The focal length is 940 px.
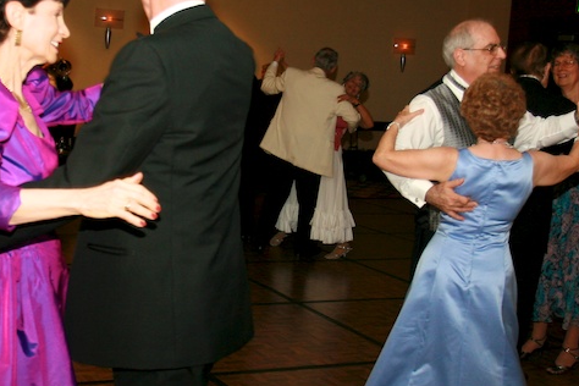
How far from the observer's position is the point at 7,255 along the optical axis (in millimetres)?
2045

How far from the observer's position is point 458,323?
3339mm

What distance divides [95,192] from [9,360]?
51 cm

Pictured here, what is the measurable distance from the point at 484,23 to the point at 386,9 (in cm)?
1089

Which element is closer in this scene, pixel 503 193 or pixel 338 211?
pixel 503 193

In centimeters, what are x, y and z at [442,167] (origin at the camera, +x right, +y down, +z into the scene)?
(52, -9, 326)

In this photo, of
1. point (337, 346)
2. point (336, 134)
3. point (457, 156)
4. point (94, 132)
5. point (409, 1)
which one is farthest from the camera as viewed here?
point (409, 1)

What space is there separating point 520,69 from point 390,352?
1.92 metres

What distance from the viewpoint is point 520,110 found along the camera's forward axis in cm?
328

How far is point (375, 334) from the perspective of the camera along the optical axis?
17.4ft

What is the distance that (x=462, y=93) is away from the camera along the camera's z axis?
3.67m

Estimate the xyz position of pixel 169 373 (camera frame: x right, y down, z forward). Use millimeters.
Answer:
(-260, 390, 2020)

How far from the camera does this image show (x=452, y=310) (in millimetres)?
3345

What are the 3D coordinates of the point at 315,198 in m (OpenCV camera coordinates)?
(0.20, 0.04, 7.32)

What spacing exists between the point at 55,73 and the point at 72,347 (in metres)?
8.11

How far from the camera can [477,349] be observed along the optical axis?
3334 millimetres

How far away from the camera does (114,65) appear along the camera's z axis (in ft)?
5.95

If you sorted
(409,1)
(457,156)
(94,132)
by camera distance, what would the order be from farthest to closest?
(409,1), (457,156), (94,132)

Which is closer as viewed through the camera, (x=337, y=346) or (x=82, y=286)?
(x=82, y=286)

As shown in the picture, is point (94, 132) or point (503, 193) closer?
point (94, 132)

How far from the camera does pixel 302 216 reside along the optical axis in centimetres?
731

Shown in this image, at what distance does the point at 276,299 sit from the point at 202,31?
13.5ft

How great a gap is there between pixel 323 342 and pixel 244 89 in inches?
125
